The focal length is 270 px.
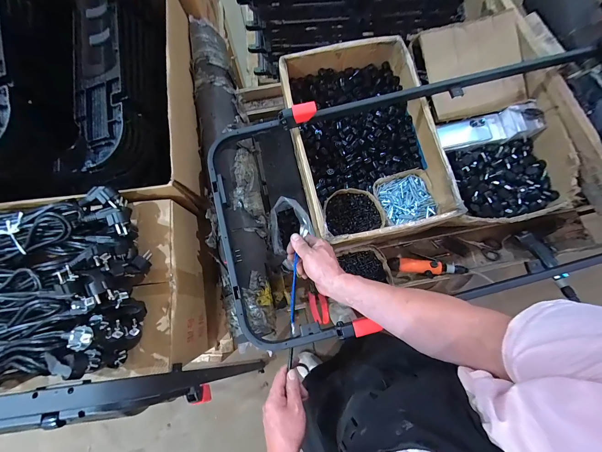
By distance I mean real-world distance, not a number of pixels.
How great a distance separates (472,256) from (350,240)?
0.47m

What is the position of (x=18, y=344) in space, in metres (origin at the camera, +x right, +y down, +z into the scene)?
(-0.453, 0.191, 0.434)

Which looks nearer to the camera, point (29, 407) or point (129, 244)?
point (29, 407)

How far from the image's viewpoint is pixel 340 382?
632 mm

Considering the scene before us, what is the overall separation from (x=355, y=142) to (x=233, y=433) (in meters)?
1.56

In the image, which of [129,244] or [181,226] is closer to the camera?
[129,244]

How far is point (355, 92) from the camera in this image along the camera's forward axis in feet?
2.66

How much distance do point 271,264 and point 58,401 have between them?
0.44 metres

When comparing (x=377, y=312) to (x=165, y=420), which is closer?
(x=377, y=312)

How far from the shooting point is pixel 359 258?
0.76 meters

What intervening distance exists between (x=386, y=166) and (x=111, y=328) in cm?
74.0

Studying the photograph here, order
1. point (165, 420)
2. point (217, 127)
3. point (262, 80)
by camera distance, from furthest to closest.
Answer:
point (262, 80) → point (165, 420) → point (217, 127)

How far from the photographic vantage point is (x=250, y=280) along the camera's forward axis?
58.7 centimetres

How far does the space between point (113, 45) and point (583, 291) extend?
129.8cm

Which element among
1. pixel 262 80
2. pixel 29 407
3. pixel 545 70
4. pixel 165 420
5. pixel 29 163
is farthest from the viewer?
pixel 262 80

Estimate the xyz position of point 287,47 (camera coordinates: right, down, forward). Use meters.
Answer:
(-0.078, -0.990, 1.500)

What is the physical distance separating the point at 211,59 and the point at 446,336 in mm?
824

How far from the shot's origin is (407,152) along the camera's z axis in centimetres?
76.5

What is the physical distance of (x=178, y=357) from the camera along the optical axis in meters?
0.52

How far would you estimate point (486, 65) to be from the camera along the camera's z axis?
0.85 m

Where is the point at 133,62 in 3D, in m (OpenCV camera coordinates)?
(-0.355, -0.347, 0.574)

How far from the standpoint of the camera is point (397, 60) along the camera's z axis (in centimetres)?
78.1

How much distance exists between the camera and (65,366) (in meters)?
0.39
